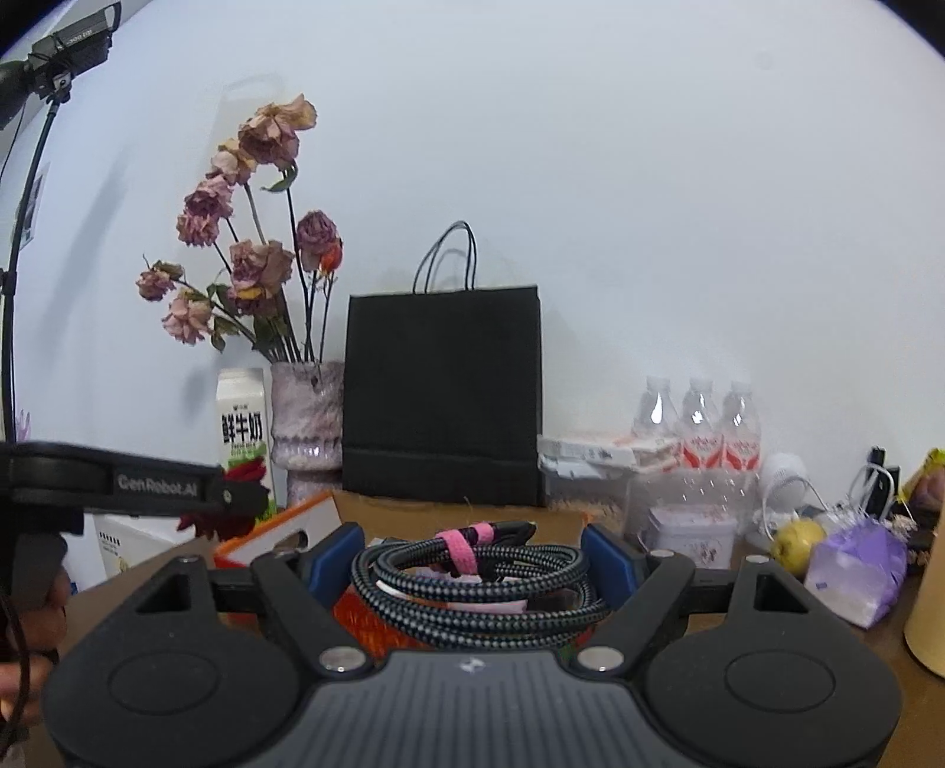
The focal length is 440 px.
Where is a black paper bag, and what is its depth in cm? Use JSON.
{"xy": [441, 371], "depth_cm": 51.8}
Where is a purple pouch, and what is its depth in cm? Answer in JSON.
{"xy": [838, 561], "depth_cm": 30.7}
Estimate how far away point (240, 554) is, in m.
0.36
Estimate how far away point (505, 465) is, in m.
0.51
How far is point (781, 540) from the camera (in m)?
0.41
